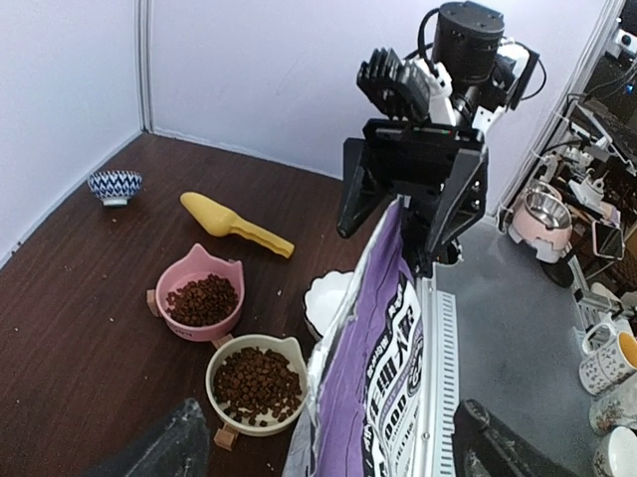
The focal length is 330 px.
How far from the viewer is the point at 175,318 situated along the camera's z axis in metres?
0.43

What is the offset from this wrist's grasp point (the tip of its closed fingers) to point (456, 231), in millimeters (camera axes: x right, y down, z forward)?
(95, -66, 143)

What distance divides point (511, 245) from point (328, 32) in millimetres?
662

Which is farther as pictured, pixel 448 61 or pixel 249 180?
pixel 249 180

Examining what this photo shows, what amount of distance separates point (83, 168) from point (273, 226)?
0.49 m

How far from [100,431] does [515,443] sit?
0.46m

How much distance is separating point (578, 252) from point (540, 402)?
553mm

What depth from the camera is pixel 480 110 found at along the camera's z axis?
0.30m

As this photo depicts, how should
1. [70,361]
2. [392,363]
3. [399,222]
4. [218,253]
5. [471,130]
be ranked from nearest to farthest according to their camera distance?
[471,130], [392,363], [399,222], [70,361], [218,253]

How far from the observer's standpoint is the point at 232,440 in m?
0.32

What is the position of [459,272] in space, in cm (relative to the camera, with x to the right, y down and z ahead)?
(27.0, 4.8, 64.8)

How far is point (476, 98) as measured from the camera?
0.868ft

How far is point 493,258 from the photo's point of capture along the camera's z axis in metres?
0.70

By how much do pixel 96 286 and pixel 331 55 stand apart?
0.65 m

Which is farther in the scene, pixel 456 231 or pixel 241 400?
pixel 241 400

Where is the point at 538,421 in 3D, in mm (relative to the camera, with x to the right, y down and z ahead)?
(359, 293, 438)

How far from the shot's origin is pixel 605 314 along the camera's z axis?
0.65 metres

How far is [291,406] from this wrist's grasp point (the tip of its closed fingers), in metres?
0.33

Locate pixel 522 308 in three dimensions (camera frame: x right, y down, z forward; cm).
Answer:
(40.8, 12.4, 61.4)

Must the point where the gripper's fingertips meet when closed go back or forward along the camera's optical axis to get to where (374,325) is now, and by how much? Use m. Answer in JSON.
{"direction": "forward", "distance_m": 0.127}

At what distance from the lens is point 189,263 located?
0.47 m

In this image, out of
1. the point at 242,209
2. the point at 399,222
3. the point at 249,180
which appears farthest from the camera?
the point at 249,180

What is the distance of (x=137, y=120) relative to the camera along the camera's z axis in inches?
31.13

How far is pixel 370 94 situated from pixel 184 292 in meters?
0.38

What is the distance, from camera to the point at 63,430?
0.30 m

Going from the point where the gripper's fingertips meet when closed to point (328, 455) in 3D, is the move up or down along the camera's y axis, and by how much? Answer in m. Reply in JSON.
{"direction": "down", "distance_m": 0.042}
